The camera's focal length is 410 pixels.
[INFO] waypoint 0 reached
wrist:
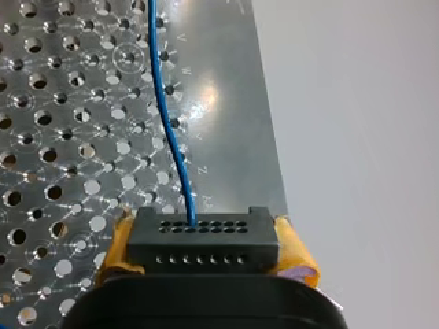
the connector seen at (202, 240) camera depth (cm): 10.5
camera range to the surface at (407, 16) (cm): 109.0
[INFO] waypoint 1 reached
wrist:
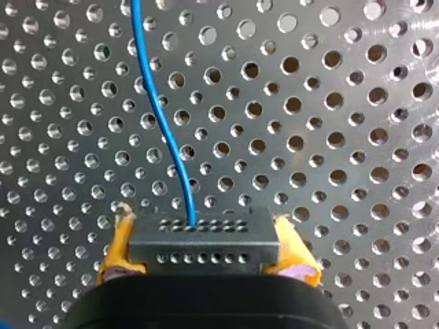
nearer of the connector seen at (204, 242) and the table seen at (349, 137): connector
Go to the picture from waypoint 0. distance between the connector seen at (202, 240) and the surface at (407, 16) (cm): 116.2
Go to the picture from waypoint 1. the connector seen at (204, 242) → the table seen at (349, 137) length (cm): 13.4
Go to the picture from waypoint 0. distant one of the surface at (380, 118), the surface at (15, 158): surface at (380, 118)
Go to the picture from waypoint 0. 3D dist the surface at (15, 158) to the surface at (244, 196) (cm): 12.8
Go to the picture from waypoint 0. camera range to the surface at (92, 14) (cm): 23.3
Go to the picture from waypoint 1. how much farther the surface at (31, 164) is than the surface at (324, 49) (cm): 4.6
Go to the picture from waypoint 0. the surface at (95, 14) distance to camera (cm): 23.4
